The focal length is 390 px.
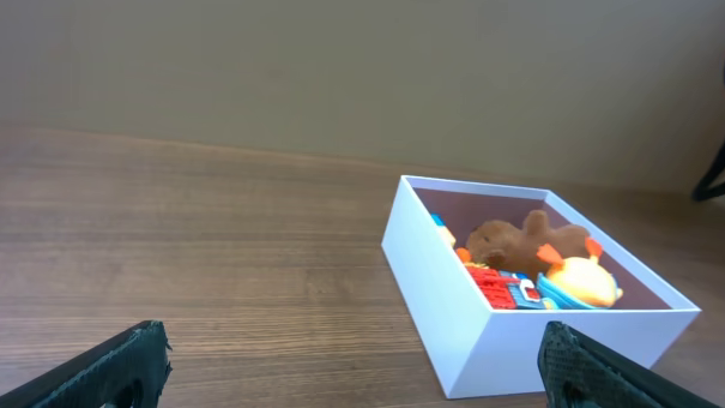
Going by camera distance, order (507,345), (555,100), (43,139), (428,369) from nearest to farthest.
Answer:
1. (507,345)
2. (428,369)
3. (43,139)
4. (555,100)

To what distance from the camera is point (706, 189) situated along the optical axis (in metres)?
0.44

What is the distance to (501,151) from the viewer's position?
713mm

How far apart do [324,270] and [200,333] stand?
0.13 meters

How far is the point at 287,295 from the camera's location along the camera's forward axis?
0.35 metres

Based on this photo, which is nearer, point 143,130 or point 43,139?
point 43,139

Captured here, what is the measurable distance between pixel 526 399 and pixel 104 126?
607mm

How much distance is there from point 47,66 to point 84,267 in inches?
12.97

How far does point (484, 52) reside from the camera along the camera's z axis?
0.61 metres

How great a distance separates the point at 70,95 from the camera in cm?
51.0

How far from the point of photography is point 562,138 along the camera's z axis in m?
0.73

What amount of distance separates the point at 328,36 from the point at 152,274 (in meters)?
0.39

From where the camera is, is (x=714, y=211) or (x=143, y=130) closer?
(x=143, y=130)

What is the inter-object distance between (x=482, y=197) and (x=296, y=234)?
211 mm

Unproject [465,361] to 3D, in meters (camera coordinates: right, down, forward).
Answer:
(0.071, 0.109, 0.269)

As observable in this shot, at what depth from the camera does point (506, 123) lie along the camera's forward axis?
0.68m

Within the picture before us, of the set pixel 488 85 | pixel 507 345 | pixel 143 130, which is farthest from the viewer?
pixel 488 85

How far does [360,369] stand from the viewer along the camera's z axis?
29.7 cm

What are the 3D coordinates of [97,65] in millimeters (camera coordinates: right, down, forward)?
(-349, -182, 500)

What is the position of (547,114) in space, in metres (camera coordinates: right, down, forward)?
(0.327, -0.158, 0.692)

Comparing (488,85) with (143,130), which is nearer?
(143,130)

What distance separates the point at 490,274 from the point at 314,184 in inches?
11.62

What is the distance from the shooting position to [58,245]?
0.34 meters
